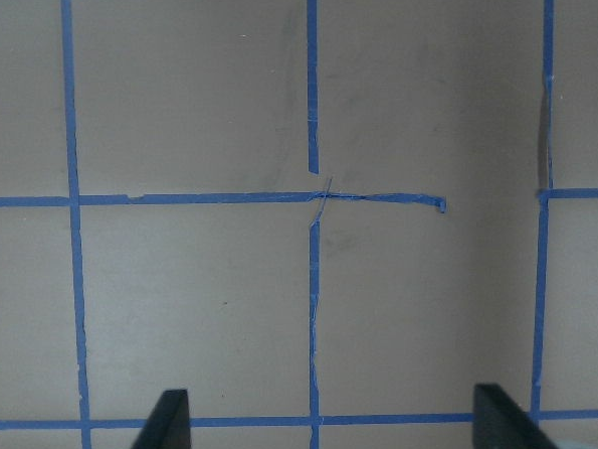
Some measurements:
measured depth of pixel (510, 7):
0.465 meters
depth to pixel (384, 7):
0.463 meters
pixel (235, 85) observed depth:
0.468 meters
